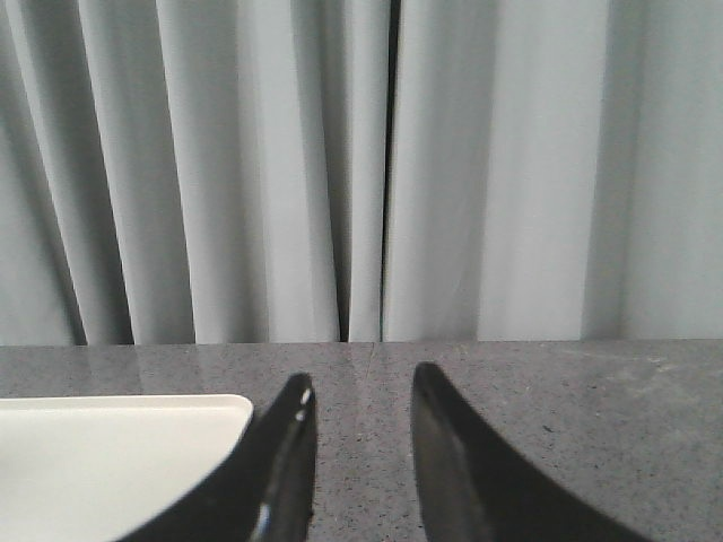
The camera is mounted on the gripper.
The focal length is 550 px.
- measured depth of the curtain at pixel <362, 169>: 0.635 metres
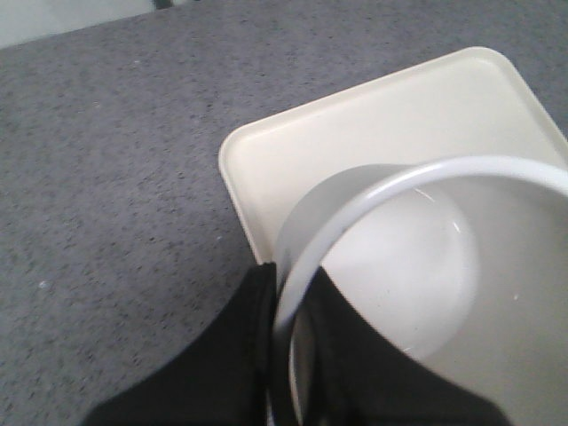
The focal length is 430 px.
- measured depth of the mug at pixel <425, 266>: 0.188 metres
